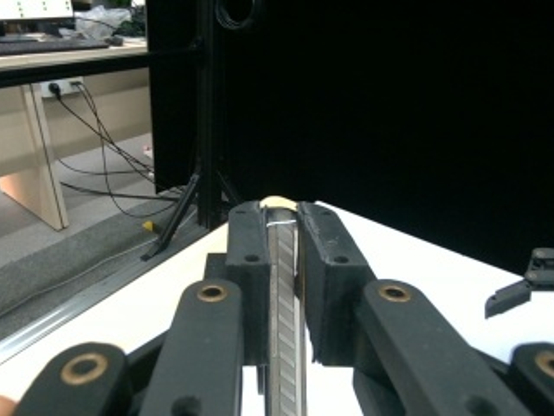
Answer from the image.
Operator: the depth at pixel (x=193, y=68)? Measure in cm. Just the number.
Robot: 135.3
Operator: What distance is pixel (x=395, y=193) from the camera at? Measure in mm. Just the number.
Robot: 1153
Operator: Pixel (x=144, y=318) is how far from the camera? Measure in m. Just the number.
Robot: 0.452
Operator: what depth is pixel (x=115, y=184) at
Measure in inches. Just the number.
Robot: 79.5
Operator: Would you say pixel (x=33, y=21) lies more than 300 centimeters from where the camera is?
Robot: no
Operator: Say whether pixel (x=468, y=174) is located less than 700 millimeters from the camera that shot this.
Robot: no
